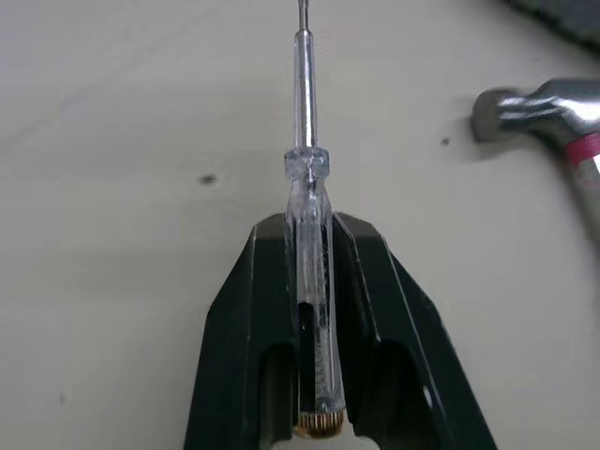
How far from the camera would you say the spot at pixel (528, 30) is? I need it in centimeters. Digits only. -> 15.6
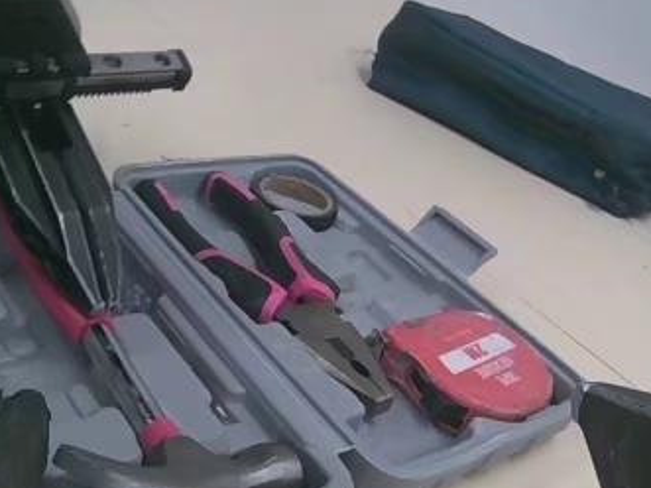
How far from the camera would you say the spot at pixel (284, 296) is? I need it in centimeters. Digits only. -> 29.5
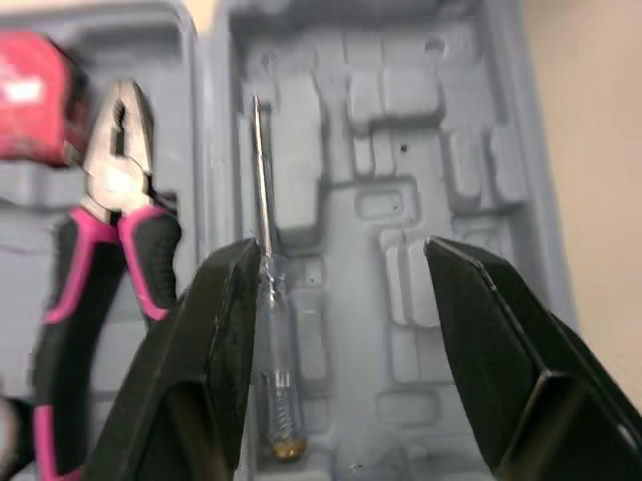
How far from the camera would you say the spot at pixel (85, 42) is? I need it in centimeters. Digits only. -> 15.2
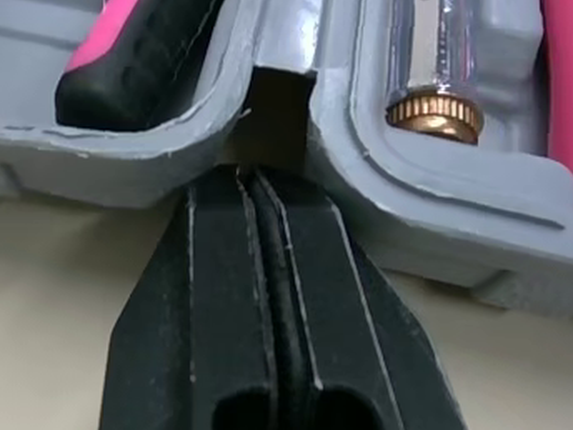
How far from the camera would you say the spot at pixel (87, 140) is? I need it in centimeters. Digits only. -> 7.3
